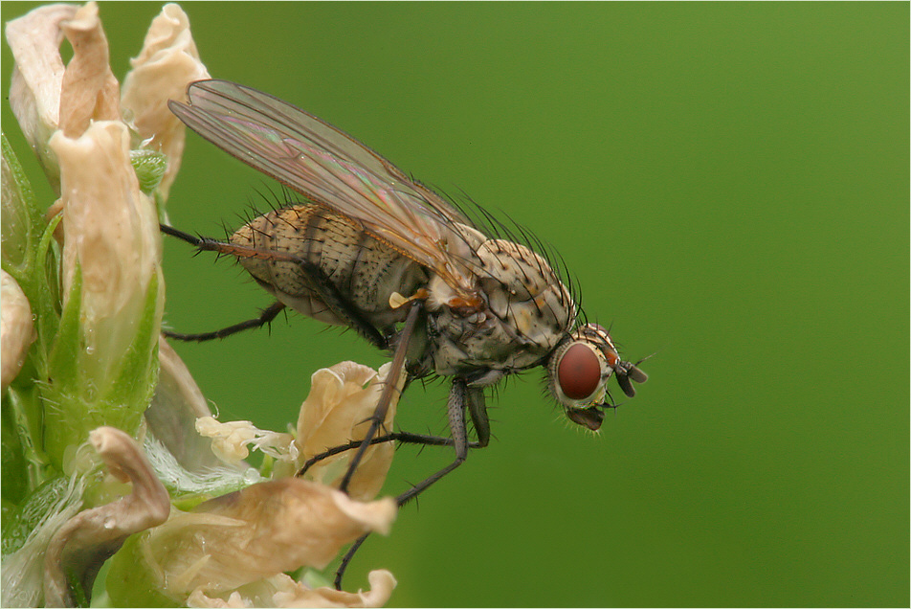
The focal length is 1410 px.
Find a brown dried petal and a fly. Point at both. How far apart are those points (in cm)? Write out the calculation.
Brown dried petal: at (259, 535), depth ≈ 2.0 cm
Fly: at (399, 272), depth ≈ 2.7 cm
Difference across the image ≈ 0.4 cm
Depth difference = 2.7 - 2.0 = 0.7 cm
Distance = √(difference across the image² + depth difference²) = √(0.4² + 0.7²) = 0.8 cm
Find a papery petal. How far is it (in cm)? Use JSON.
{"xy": [102, 290], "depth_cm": 2.0}
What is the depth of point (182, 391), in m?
0.022
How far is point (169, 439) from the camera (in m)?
0.022
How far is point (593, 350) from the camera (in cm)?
2.8
